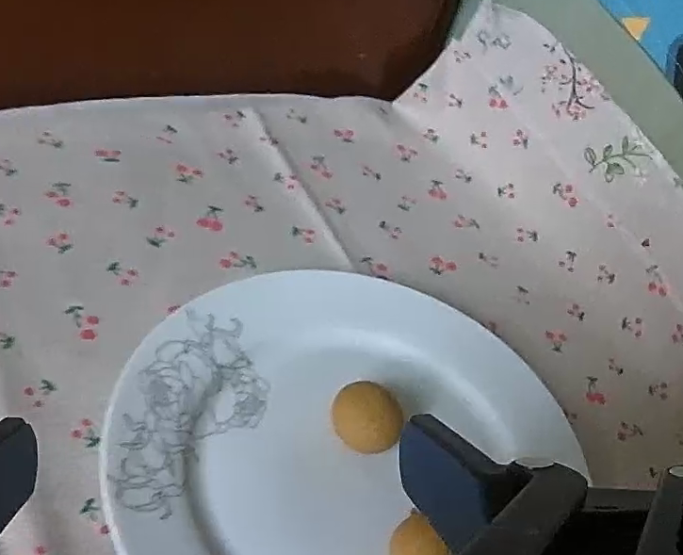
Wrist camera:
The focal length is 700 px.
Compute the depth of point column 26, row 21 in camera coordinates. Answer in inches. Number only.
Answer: 12.5
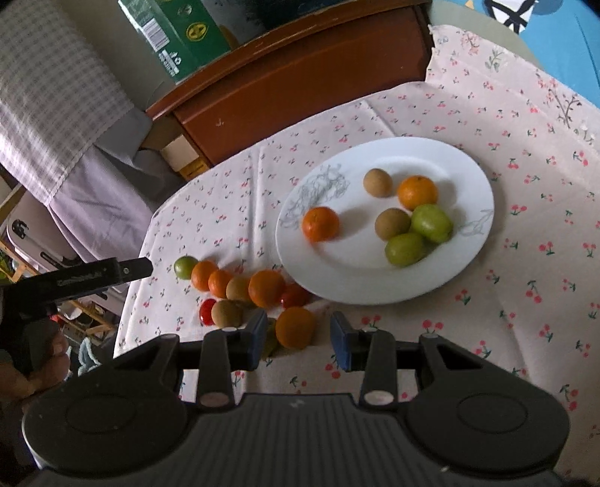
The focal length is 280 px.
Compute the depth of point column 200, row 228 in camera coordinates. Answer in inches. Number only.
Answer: 14.8
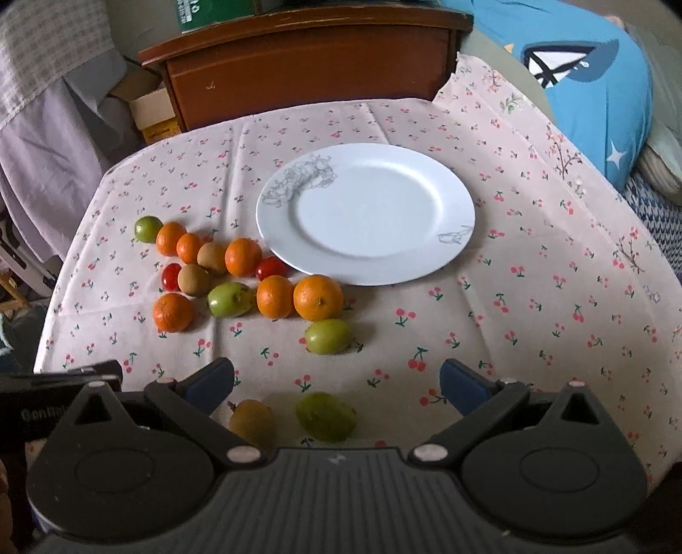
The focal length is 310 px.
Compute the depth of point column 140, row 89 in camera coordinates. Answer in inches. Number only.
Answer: 20.4
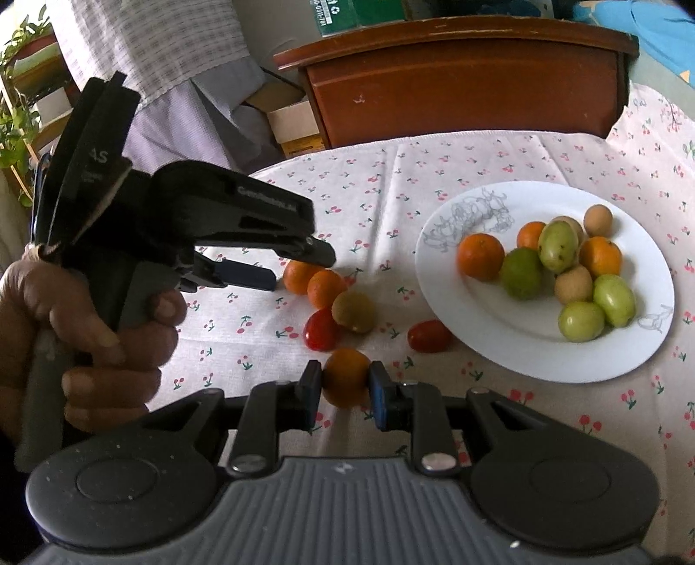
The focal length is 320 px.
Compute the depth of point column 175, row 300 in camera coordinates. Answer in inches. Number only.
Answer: 5.8
